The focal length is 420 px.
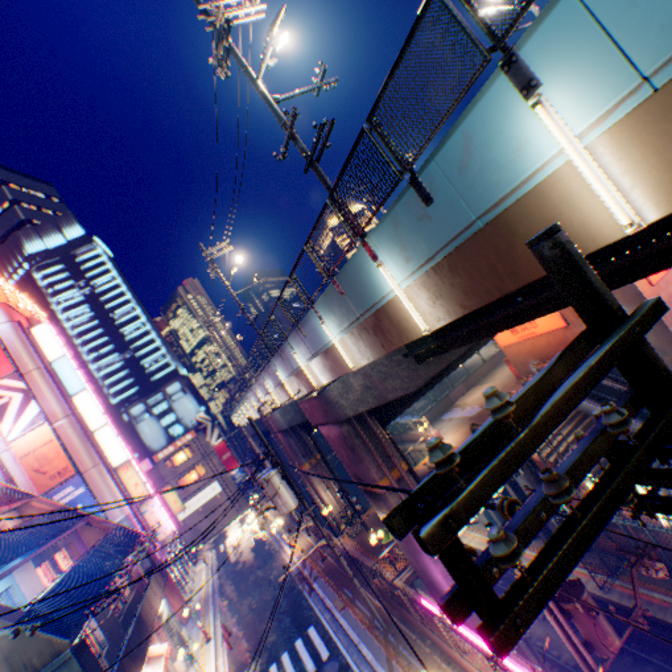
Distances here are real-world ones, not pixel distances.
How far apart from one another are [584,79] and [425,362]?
14241 mm

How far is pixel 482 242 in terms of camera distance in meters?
6.70

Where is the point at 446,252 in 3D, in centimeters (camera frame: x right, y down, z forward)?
(201, -152, 749)

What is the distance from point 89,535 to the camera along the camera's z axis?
2938 centimetres

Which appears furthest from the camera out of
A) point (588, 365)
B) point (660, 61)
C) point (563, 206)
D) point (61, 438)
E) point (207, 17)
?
point (61, 438)

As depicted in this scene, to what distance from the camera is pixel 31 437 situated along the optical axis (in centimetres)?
3206

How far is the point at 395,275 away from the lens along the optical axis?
9155 millimetres

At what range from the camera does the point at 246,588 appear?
3226cm

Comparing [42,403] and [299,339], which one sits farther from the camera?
[42,403]

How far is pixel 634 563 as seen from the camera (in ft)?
42.2

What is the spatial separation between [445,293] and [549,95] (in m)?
4.04

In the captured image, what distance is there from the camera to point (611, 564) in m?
21.5

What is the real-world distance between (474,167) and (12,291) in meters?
45.3

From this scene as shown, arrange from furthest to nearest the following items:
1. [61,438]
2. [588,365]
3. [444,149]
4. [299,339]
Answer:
[61,438] → [299,339] → [444,149] → [588,365]

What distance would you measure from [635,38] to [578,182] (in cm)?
153

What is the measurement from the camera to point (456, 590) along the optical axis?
6.31 ft

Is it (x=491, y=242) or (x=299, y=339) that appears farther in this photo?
(x=299, y=339)

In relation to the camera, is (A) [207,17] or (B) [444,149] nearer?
(B) [444,149]

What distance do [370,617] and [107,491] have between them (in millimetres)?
23836

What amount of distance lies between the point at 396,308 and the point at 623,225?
5.59 m

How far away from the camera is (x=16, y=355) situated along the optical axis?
3368cm

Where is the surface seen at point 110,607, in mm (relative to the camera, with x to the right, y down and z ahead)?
(-11025, 13210, 21843)

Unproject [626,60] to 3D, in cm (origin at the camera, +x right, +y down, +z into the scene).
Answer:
(283, -269, 390)
